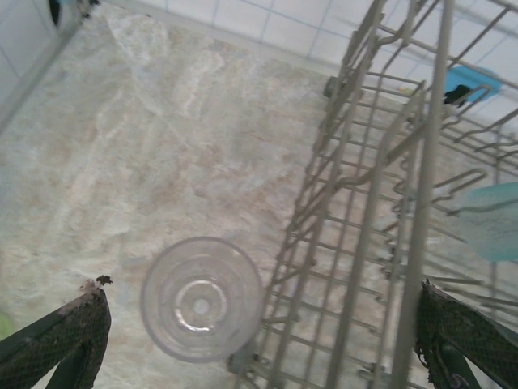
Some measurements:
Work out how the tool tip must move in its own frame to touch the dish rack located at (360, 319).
Right 10.2 centimeters / down 18.5 centimeters / forward 15.7 centimeters
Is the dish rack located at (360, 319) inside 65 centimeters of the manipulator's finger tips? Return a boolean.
True
